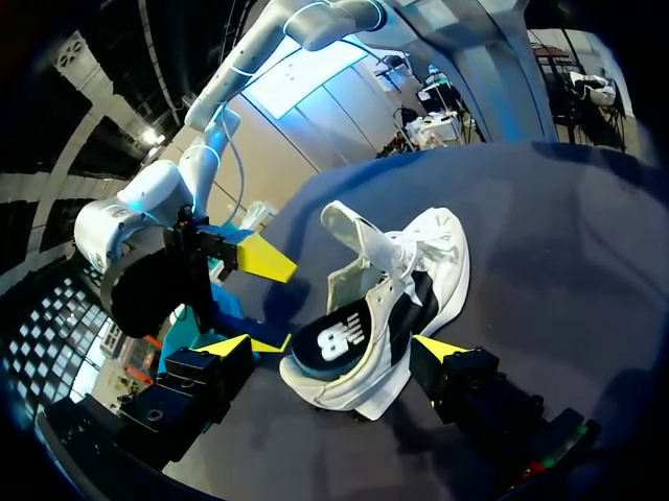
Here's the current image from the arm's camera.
dist the point at x=412, y=121 to the sneaker near x=382, y=303? Report lengths in millimeters. Just the number.
Answer:
2805
Of the point at x=262, y=89 and the sneaker near x=382, y=303, which lies nearer to the camera?
Answer:
sneaker near x=382, y=303
is the point at x=468, y=234 behind the point at x=475, y=151 depth-wise
(Y/N)
Answer:
N
How far from the camera would you say the point at x=319, y=429 is? Report lengths in millimeters. Just the number.
Answer:
228
